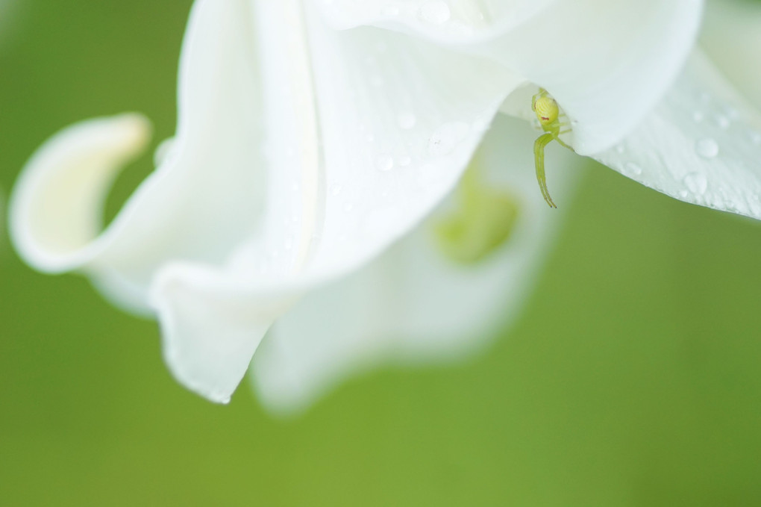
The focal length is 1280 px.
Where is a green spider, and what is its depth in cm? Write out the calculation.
Pixel: (553, 132)
Edges: (546, 91), (549, 205)
Apparent span = √((549 - 546)² + (205 - 91)²) = 114 px
Physical span ≈ 1.3 cm
Depth = focal length · physical span / apparent span = 1280 · 1.3 / 114 = 14.6 cm
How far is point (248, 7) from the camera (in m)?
0.155
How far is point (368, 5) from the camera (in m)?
0.143
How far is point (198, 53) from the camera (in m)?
0.155
